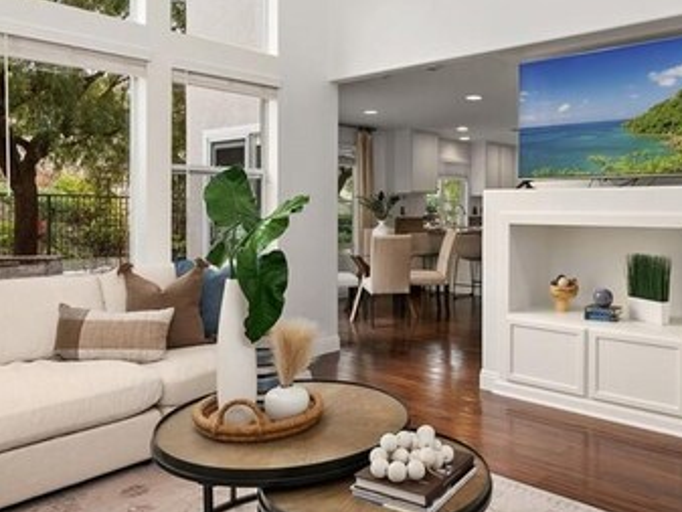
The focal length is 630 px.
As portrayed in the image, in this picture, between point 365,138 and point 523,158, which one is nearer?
point 523,158

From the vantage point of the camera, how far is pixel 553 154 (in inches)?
157

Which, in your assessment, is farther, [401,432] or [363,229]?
[363,229]

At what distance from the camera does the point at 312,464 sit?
1854 millimetres

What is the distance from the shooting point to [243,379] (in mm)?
2205

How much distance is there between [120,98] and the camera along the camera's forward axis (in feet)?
14.2

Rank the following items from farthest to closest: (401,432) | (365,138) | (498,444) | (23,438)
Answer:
(365,138) → (498,444) → (23,438) → (401,432)

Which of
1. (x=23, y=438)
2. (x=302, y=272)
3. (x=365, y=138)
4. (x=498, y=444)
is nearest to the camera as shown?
(x=23, y=438)

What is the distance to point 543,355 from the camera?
3.92m

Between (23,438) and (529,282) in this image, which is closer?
(23,438)

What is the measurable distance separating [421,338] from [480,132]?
5.22 meters

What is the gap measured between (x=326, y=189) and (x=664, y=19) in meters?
2.96

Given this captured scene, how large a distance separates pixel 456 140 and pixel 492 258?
6.89 m

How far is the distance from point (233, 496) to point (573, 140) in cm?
284

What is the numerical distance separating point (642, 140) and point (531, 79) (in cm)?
89

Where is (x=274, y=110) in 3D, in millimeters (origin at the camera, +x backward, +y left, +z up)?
(-5064, 521, 1183)

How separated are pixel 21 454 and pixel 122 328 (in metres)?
0.77

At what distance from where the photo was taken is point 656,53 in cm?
343

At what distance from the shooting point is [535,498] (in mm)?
2687

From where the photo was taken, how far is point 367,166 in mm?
9679

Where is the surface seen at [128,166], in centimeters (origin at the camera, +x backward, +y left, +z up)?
(-441, 141, 62)

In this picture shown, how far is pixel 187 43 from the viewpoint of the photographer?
14.7 feet

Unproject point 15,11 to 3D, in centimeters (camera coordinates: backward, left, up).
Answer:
(-374, 185, 142)
